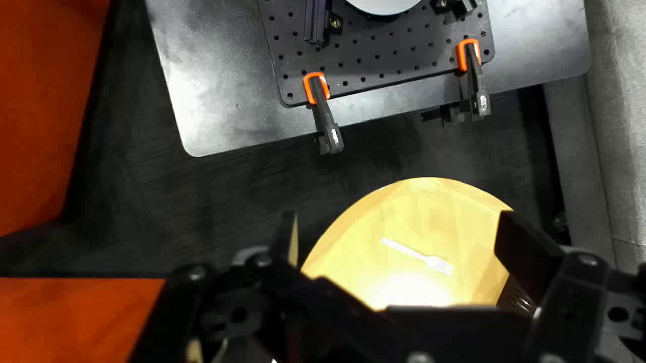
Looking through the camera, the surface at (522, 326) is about 9 centimetres away.
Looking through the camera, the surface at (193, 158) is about 121 centimetres away.
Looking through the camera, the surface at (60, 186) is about 100 centimetres away.
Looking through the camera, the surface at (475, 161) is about 129 centimetres away.
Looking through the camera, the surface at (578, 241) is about 116 centimetres away.
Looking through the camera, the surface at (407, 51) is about 49 centimetres away.
